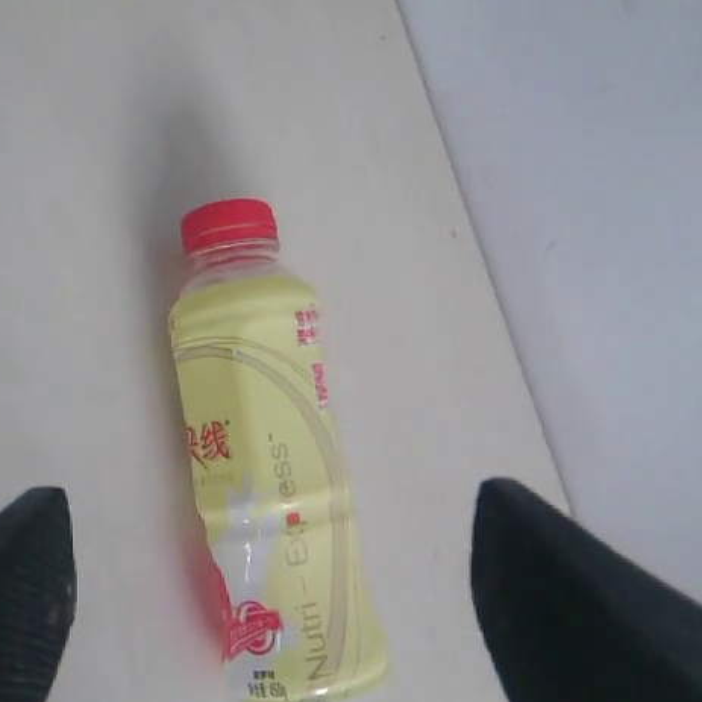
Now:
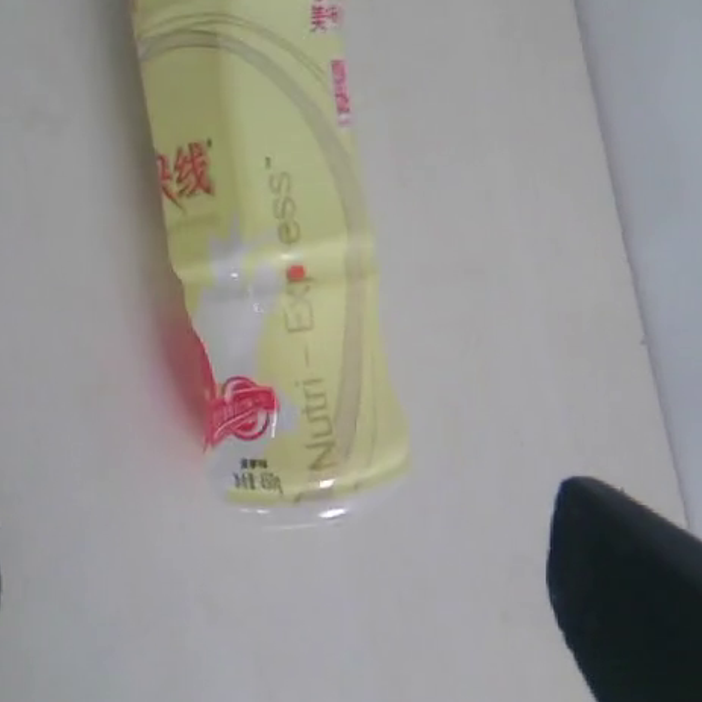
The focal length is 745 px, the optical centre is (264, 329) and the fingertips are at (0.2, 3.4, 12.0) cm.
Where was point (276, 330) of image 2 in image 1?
[280, 563]
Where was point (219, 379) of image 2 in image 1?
[234, 603]
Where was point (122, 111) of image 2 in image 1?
[158, 389]
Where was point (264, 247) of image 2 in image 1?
[269, 499]
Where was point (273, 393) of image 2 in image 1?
[278, 615]
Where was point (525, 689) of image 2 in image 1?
out of view
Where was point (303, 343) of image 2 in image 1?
[301, 574]
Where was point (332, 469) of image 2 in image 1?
[327, 679]
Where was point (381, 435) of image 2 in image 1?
[364, 650]
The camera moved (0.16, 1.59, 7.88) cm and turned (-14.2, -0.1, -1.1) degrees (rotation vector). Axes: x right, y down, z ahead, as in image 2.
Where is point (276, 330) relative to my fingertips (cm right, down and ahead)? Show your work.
Match in image 1: (280, 563)
Lens distortion: small
Without the rotation = (280, 563) rotated by (14.2, 0.1, 1.1) degrees = (278, 371)
Shift in y = 371 - 330 = 41 px
Pixels from centre = 371 - 329 = 42 px
Depth = (focal length * move down - pixels from centre * move ahead) / shift = (745 * 1.59 - 42 * 7.88) / 41 = (1184.55 - 330.96) / 41 = 853.59 / 41 = 20.8 cm
Right of the camera = (x - centre x) * depth / focal length = (276 - 264) * 20.8 / 745 = 0.3 cm
Down from the camera = (y - centre y) * depth / focal length = (330 - 329) * 20.8 / 745 = 0.0 cm
From the fingertips = (right, down, depth) - fingertips = (0.3, 0.0, 20.8) - (0.2, 3.4, 12.0) = (0.1, -3.4, 8.8) cm
Is that point where the fingertips would close? no
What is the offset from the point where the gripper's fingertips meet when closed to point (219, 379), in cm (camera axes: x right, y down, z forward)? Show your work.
Match in image 1: (234, 603)
Lens distortion: small, but the parallax is too slight for a reliable depth
Depth ~ 21.7 cm
Right of the camera = (x - centre x) * depth / focal length = (219 - 264) * 21.7 / 745 = -1.3 cm
Down from the camera = (y - centre y) * depth / focal length = (379 - 329) * 21.7 / 745 = 1.5 cm
From the fingertips = (right, down, depth) - fingertips = (-1.3, 1.5, 21.7) - (0.2, 3.4, 12.0) = (-1.5, -1.9, 9.7) cm
Is that point where the fingertips would close? no
